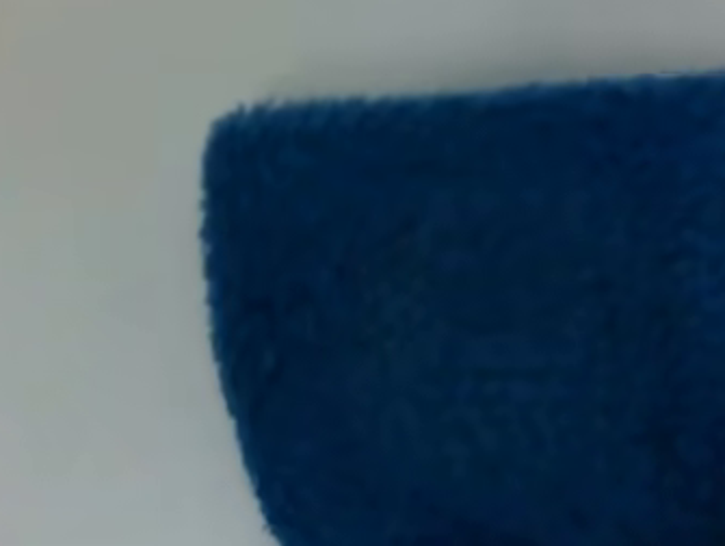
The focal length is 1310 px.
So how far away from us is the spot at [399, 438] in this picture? The spot at [399, 438] sits about 12.3cm away.
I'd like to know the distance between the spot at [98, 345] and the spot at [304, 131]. 3.0cm
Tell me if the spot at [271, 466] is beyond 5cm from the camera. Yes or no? yes
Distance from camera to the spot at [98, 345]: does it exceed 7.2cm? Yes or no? yes
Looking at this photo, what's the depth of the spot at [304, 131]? It's 13.2cm away.
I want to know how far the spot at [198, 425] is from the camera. The depth is 13.3cm.
